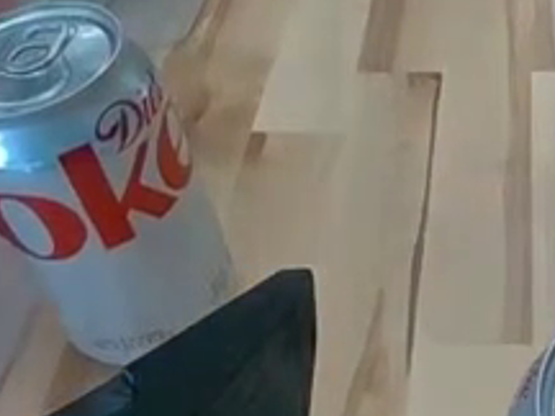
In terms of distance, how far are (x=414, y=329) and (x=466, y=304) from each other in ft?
0.071

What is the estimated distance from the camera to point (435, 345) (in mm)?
298

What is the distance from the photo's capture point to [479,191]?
34.3 centimetres

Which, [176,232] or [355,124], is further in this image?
[355,124]

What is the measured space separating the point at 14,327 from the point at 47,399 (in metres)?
0.037

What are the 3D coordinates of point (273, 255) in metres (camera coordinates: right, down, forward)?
(0.000, 0.019, 0.342)

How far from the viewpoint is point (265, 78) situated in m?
0.421

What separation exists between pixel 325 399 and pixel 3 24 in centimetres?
15.8

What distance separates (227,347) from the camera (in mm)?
84

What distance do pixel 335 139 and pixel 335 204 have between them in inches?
1.55

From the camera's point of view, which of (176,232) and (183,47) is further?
(183,47)

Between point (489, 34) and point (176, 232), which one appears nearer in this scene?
point (176, 232)

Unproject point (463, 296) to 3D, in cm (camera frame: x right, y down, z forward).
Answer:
(7.1, 3.3, 30.9)

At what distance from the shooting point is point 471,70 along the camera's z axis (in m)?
0.396

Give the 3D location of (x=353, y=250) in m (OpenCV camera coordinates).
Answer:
(0.031, 0.017, 0.335)

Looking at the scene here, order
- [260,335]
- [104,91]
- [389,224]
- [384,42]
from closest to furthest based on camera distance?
[260,335] < [104,91] < [389,224] < [384,42]

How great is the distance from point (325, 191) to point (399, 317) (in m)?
0.074

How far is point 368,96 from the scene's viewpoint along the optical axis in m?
0.398

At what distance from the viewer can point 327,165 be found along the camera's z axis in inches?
14.61

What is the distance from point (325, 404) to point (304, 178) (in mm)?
110

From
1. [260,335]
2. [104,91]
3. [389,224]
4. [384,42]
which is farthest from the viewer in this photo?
[384,42]

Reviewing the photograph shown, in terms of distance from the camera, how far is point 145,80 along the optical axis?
25.8cm

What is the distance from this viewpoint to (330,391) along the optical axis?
0.968 ft
